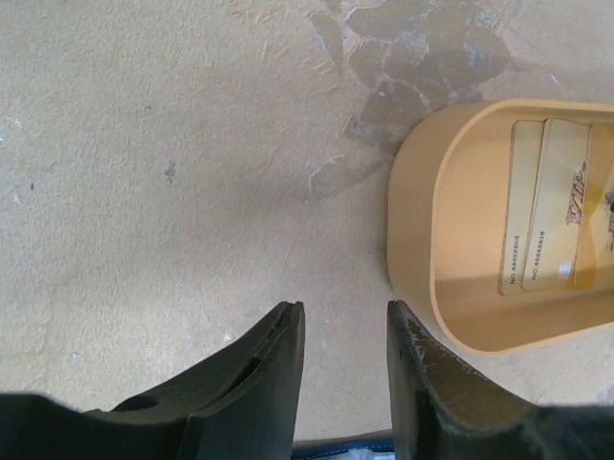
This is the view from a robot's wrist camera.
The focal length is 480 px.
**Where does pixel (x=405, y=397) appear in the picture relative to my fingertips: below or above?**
below

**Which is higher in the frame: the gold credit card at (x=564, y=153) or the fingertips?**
the gold credit card at (x=564, y=153)

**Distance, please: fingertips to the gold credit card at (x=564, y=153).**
approximately 0.153 metres

